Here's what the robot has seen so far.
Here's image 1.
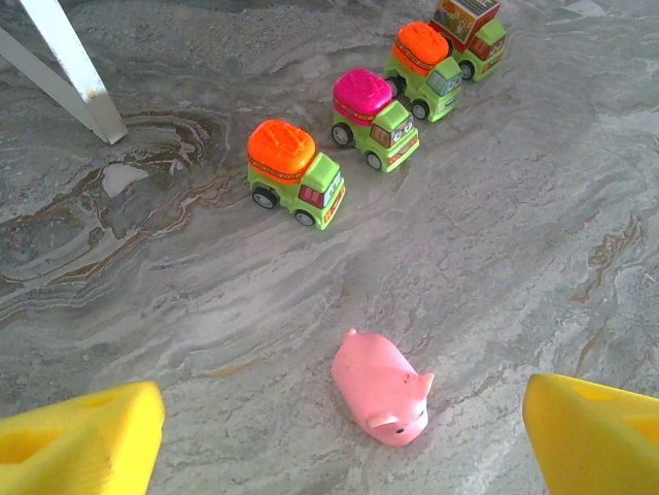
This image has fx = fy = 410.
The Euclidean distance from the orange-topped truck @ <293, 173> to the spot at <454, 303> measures 4.0in.
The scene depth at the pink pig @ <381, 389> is 6.1in.
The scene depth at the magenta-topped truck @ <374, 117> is 8.2in.
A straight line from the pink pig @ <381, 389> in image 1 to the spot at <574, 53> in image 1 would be 11.3in long.
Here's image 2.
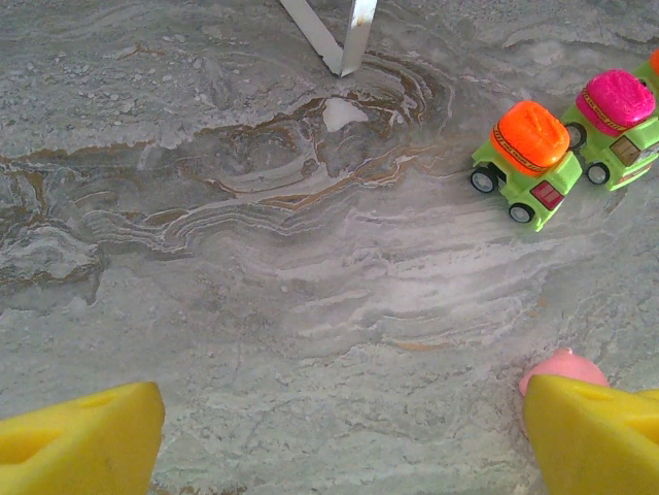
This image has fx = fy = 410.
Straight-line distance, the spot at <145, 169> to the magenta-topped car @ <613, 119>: 8.4in.
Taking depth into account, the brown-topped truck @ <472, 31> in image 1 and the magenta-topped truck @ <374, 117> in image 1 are 3.8in apart.
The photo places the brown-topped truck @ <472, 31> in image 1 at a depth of 9.6in.
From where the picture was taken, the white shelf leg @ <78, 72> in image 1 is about 6.7in away.
